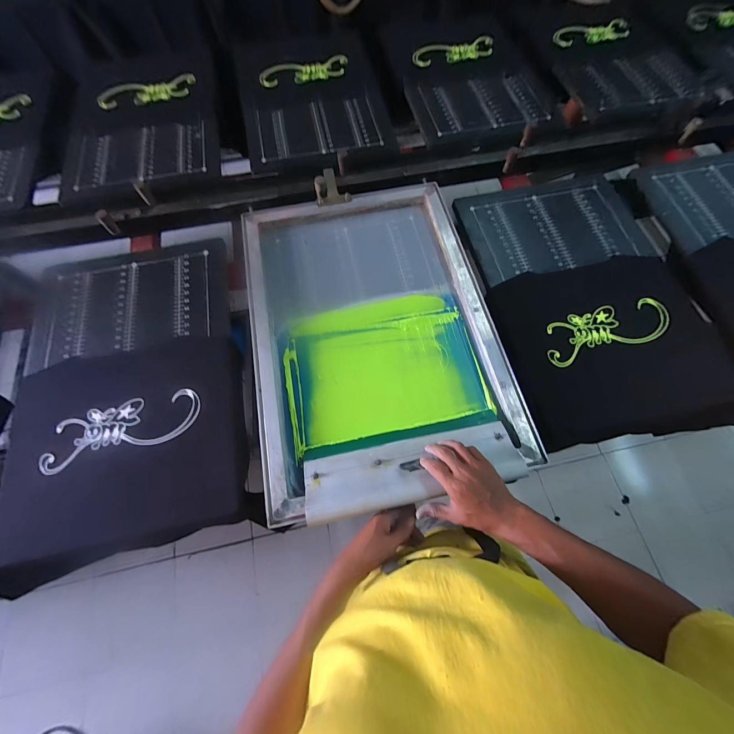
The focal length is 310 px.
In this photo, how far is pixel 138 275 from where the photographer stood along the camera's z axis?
2.251 feet

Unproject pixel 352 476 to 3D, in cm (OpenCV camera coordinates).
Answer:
(-2.3, 17.6, 50.4)

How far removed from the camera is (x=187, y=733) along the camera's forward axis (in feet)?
3.34

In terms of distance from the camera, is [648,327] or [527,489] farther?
[527,489]

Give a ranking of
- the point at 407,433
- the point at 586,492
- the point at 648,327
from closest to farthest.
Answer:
the point at 407,433
the point at 648,327
the point at 586,492

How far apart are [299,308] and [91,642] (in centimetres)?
141.1

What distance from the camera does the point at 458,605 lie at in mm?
294

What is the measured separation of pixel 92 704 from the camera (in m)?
1.03

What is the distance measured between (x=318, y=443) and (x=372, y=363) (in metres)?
0.18

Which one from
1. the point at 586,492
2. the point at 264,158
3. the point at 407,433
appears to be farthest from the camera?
the point at 586,492

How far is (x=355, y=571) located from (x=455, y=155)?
967 mm

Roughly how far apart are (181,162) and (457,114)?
29.42 inches

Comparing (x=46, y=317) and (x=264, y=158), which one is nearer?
(x=46, y=317)

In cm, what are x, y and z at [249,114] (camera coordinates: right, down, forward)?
(-31.4, -67.6, 83.7)

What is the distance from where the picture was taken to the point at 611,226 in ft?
2.36

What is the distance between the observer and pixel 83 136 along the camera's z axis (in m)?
0.82

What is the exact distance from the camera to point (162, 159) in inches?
31.84

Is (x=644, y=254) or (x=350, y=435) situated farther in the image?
(x=644, y=254)

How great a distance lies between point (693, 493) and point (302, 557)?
5.444 feet

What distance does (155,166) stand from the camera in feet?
2.62

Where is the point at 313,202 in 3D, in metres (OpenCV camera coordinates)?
(-0.124, -0.383, 0.730)

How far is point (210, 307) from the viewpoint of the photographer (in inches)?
25.94

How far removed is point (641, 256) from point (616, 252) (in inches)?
1.87
